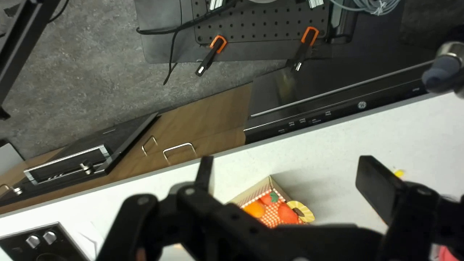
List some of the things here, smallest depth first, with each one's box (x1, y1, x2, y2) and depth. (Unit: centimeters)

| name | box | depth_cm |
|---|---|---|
| orange black clamp | [288, 26, 319, 71] | 60.1 |
| black perforated metal plate | [191, 0, 329, 44] | 60.5 |
| orange black clamp | [195, 35, 227, 76] | 62.5 |
| cardboard fruit box | [231, 176, 315, 228] | 70.2 |
| black stove | [0, 223, 89, 261] | 92.8 |
| wooden cabinet | [0, 84, 251, 214] | 102.9 |

